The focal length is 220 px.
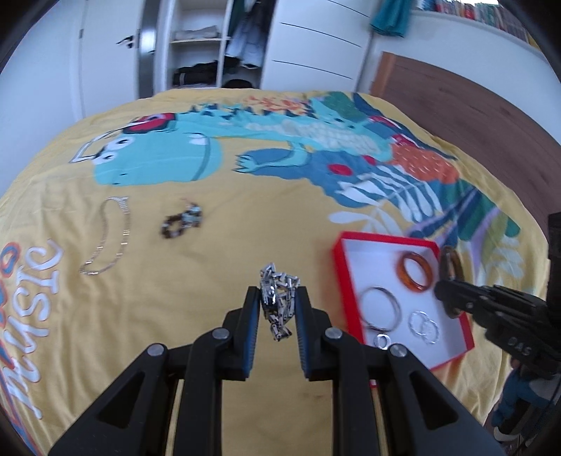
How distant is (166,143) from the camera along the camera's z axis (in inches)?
17.72

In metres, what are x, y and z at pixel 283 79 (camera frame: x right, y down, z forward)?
(0.042, -1.068, 1.182)

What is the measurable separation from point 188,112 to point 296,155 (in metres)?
0.44

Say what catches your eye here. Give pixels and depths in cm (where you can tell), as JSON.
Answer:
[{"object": "bunched silver link chain", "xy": [279, 303]}, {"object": "bedspread", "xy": [196, 281], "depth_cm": 24.4}]

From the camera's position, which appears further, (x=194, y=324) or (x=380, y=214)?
(x=380, y=214)

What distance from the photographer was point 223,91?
85.5 centimetres

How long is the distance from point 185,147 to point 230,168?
0.491ft

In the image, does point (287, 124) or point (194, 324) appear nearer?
point (194, 324)

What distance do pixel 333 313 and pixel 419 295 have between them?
161 mm

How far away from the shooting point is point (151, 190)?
326 millimetres

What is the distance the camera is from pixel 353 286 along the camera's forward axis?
0.23 m

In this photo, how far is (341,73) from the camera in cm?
121.1

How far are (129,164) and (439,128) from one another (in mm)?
1273

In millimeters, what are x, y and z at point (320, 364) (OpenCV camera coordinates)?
(15, 46, 67)

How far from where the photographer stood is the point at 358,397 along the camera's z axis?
47 millimetres

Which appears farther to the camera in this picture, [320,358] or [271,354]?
[271,354]

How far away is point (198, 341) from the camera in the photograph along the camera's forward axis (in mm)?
72

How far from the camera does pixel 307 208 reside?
0.36 m
